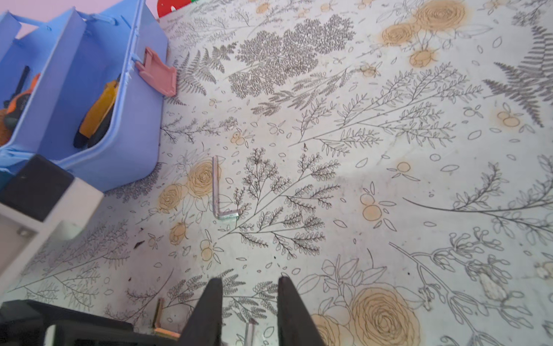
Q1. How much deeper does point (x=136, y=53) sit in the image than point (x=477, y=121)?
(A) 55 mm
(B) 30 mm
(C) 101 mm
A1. A

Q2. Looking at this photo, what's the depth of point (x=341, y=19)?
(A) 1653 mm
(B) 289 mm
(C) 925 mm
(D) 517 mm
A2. B

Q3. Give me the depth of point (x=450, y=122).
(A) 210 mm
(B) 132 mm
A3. A

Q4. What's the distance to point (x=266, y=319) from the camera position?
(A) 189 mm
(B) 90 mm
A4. A

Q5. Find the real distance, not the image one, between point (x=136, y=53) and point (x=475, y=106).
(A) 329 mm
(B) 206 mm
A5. A

